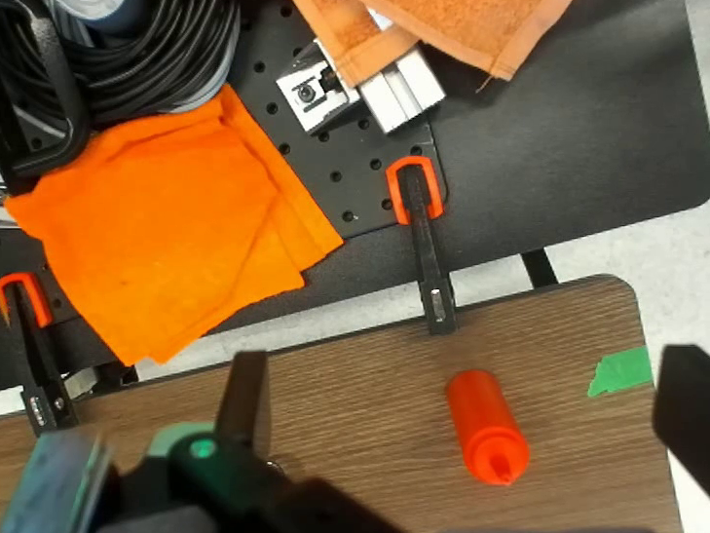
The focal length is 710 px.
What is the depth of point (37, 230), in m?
0.431
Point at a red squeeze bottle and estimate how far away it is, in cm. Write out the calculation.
Position in the image: (491, 439)
Endpoints: (458, 441), (511, 416)
Span in the image = √((511 - 458)² + (441 - 416)²) = 59 px
True span ≈ 3.3 cm
Distance from the camera = focal length × true span / span in the image = 710 × 3.3 / 59 = 39.7 cm
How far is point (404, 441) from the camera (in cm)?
48.3
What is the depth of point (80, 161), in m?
0.425
